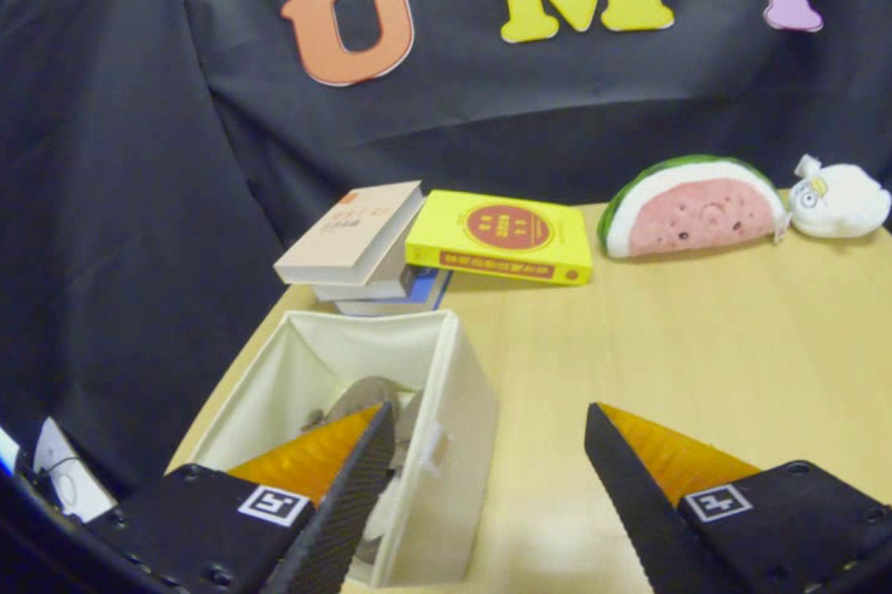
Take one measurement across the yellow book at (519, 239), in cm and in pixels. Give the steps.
Actual size ≈ 27.2 cm
Endpoints: (414, 225), (590, 249)
Size in the image = √((590 − 414)² + (249 − 225)²) = 178 px
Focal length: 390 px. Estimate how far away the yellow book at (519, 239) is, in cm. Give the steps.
Depth = focal length × actual size / size in the image = 390 × 27.2 / 178 = 59.6 cm
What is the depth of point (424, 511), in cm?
18.6
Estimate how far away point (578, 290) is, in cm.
55.6
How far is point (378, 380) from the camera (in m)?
0.380
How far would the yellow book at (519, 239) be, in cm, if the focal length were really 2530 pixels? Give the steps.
Depth = focal length × actual size / size in the image = 2530 × 27.2 / 178 = 386.6 cm
